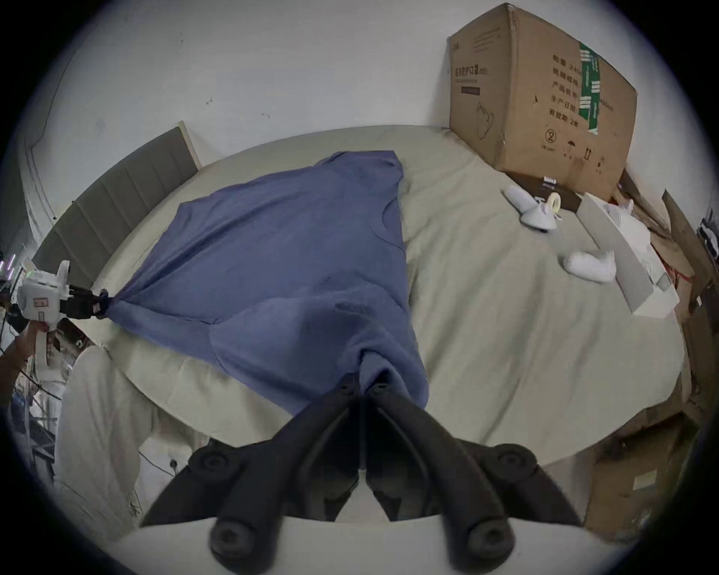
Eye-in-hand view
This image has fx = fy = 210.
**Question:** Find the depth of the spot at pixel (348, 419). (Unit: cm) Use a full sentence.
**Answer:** From the viewpoint of this photo, the spot at pixel (348, 419) is 7.8 centimetres away.

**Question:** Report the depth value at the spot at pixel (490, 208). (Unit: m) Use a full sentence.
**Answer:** From the lens, the spot at pixel (490, 208) is about 0.306 metres away.

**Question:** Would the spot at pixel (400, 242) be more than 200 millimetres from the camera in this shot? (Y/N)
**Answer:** Y.

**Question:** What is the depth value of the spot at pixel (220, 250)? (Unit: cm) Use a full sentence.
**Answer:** Looking through the camera, the spot at pixel (220, 250) is about 27.0 centimetres away.

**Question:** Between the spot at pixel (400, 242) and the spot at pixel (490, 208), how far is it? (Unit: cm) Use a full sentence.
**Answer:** The spot at pixel (490, 208) and the spot at pixel (400, 242) sit about 20.6 centimetres from each other.

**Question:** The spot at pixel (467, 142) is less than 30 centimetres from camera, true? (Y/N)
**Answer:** N.

